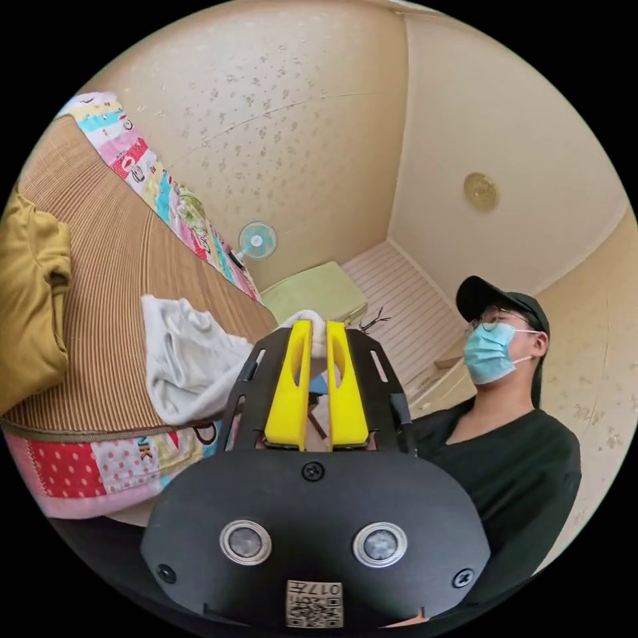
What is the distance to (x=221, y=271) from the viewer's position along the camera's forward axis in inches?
42.22

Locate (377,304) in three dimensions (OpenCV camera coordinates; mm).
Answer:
(872, -315, 2798)

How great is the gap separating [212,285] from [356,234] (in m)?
2.297

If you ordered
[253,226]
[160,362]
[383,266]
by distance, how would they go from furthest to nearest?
[383,266] → [253,226] → [160,362]

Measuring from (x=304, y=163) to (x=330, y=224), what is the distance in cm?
90.3

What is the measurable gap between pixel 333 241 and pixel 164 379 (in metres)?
2.528

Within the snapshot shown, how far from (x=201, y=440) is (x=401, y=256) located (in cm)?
350.6

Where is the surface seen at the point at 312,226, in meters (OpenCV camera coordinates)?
(-0.090, -1.145, 2.016)

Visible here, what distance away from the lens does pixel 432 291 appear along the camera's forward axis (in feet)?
9.214

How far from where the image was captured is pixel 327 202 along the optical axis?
1813 millimetres

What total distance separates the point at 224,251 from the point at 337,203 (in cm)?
137.4

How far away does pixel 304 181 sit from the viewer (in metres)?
1.459

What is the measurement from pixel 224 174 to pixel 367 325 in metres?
2.424

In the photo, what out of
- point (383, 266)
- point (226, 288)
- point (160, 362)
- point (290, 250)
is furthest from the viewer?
point (383, 266)

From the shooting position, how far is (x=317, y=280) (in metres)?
2.564

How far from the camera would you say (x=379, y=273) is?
115.44 inches

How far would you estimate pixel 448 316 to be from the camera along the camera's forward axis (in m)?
2.688

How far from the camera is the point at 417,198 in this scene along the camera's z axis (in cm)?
197.0

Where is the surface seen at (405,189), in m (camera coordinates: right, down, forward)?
(1.163, -1.853, 2.003)

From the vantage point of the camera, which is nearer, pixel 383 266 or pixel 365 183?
pixel 365 183

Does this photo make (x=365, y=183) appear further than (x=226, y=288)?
Yes

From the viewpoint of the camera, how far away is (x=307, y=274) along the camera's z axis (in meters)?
2.579

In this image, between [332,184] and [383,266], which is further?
[383,266]
